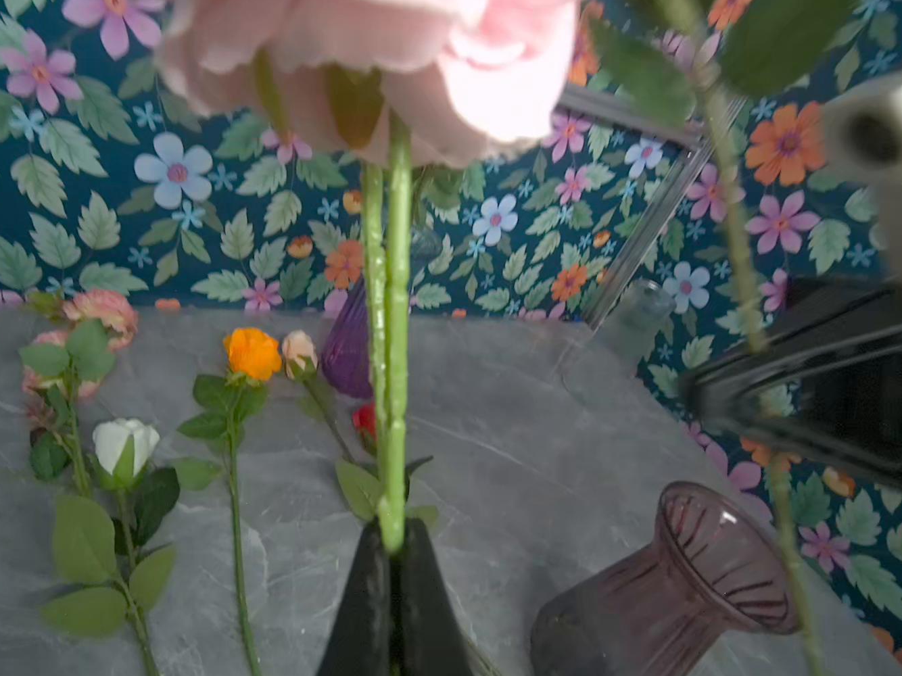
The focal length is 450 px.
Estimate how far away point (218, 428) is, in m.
0.508
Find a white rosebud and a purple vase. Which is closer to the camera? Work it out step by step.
White rosebud: pixel (115, 434), depth ~ 42.0 cm
Purple vase: pixel (629, 629), depth ~ 34.8 cm
Compare the depths: 34.8 < 42.0
Closer to the camera: purple vase
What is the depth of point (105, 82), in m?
0.492
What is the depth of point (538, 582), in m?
0.489
